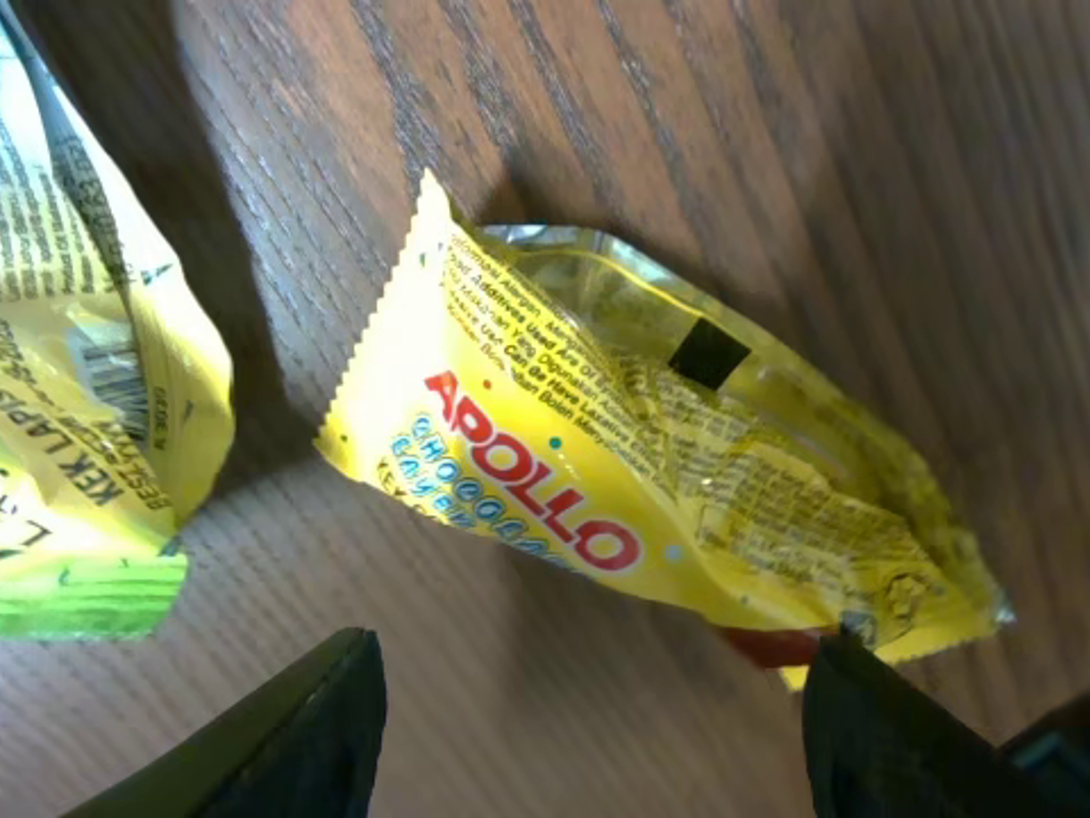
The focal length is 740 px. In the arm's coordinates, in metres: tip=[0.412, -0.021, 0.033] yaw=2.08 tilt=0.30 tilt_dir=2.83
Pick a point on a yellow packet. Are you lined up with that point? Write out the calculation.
Yellow packet: at (575, 410)
Going straight down, the gripper lands at: (533, 535)
Error right in the image ~ 0.001 m
Error up in the image ~ 0.032 m
Image right, in the arm's axes = (cos(yaw), sin(yaw)) = (cos(2.08), sin(2.08)) = (-0.487, 0.873)
Image up, in the arm's axes = (-sin(yaw), cos(yaw)) = (-0.873, -0.487)
Move = error right * image right + error up * image up = 0.001 * (-0.487, 0.873) + 0.032 * (-0.873, -0.487) = (-0.028, -0.015) m
Goal = tip + move = (0.412, -0.021) + (-0.028, -0.015) = (0.384, -0.036) m
Distance to move = sqrt((-0.028)**2 + (-0.015)**2) = 0.032 m
Lined up (within 0.02 m)? 0.032 >= 0.02, so no
